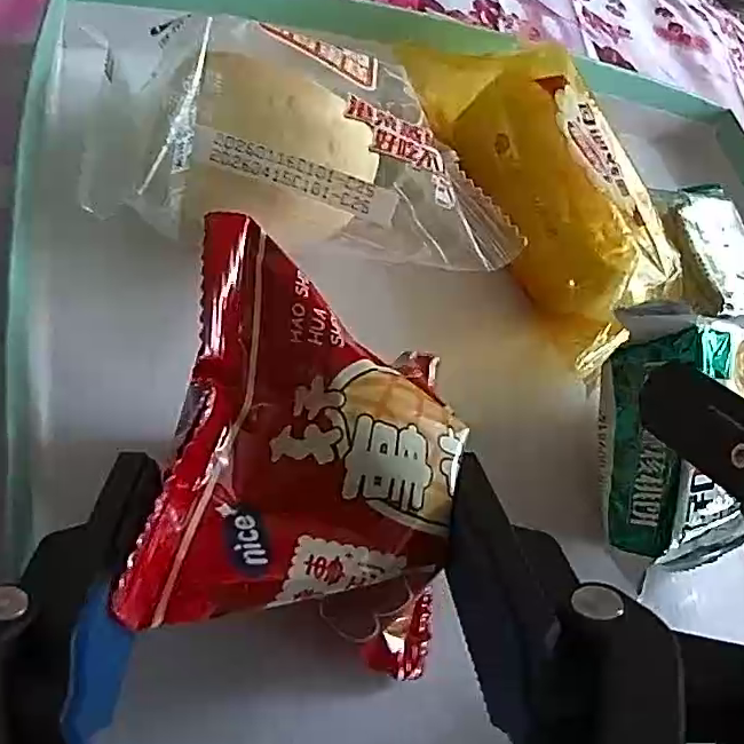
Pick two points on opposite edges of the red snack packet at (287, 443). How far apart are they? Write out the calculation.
Real size: about 4.3 cm
Edge pixels: (179, 422), (458, 478)
Apparent size = sqrt((458 - 179)^2 + (478 - 422)^2) = 285 px
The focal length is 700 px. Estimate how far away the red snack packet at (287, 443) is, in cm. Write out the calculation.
Depth = focal length * real size / apparent size = 700 * 4.3 / 285 = 10.6 cm
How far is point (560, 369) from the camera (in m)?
0.20
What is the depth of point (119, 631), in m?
0.08
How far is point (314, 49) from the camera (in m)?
0.15
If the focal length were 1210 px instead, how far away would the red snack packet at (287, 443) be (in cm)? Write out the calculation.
Depth = focal length * real size / apparent size = 1210 * 4.3 / 285 = 18.3 cm
